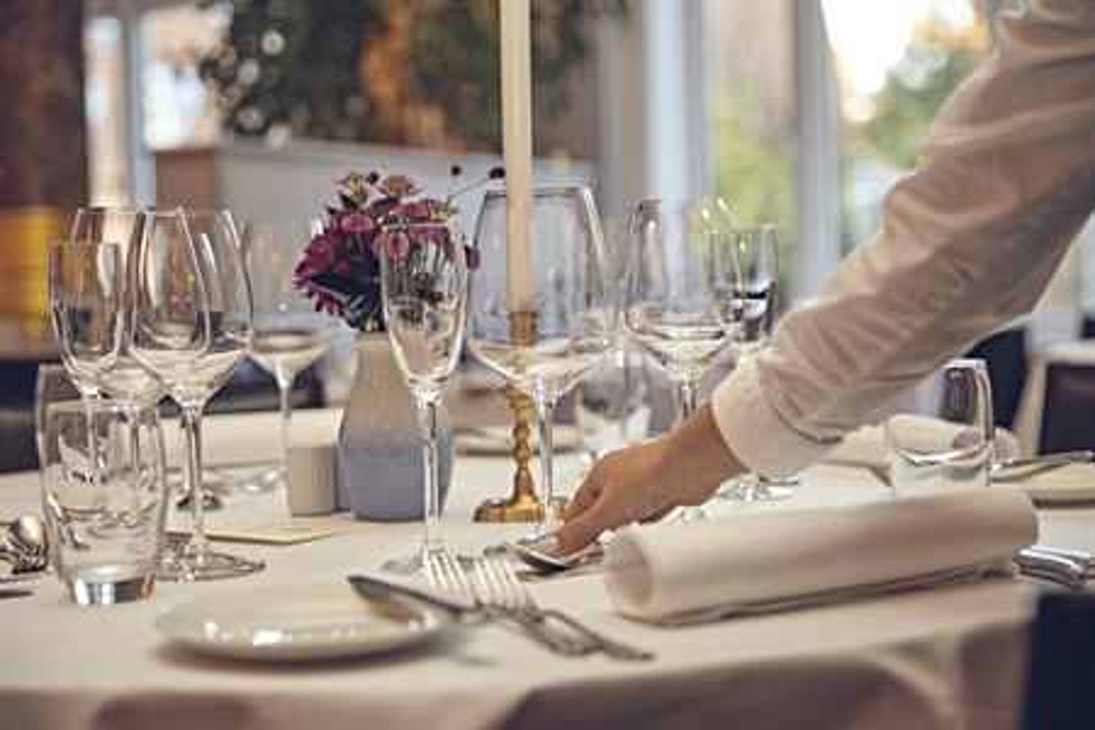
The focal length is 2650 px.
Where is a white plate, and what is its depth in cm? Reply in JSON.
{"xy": [295, 624], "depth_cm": 137.1}
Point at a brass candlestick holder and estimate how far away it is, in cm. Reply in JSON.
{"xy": [521, 448], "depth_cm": 184.6}
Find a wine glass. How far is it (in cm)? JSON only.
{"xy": [193, 344], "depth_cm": 165.4}
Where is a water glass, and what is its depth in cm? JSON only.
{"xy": [103, 500], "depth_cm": 148.8}
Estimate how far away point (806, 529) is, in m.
1.415
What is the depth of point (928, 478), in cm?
168.9
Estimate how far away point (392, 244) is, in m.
1.542
